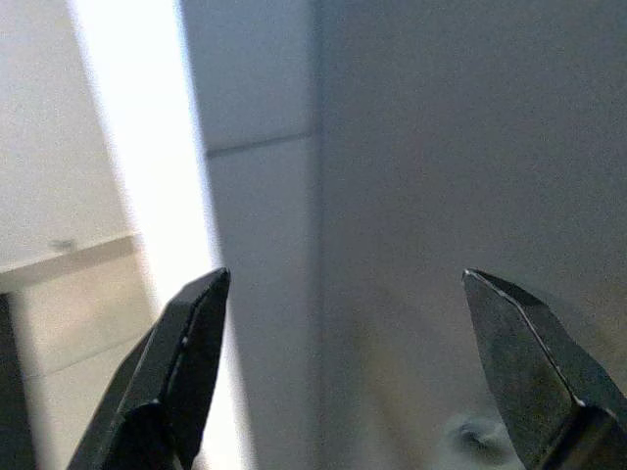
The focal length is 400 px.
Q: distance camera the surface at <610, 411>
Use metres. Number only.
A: 0.064
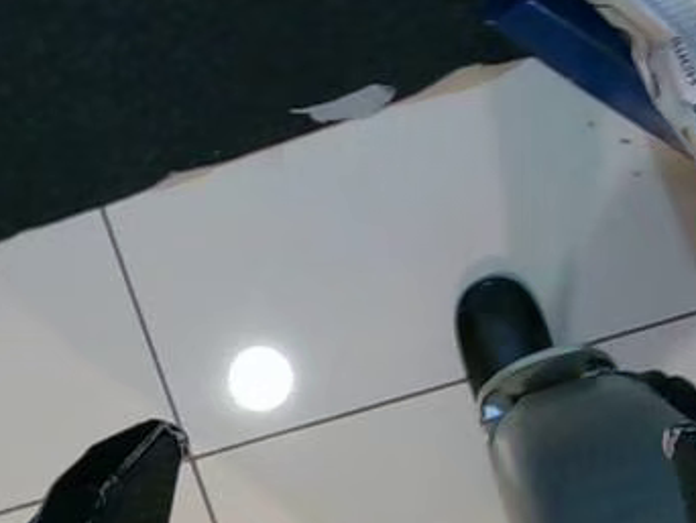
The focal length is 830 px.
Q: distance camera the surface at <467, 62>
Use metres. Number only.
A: 0.637
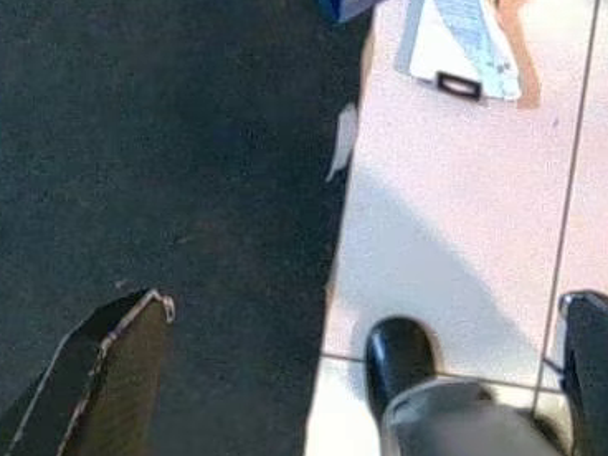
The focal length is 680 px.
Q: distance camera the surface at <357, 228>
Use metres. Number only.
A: 0.663
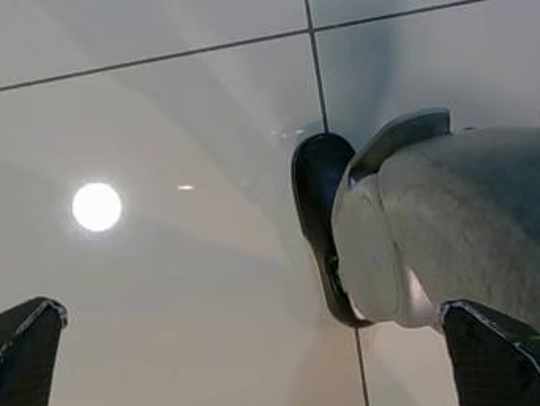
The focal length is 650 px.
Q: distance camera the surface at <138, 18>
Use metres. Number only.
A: 0.590
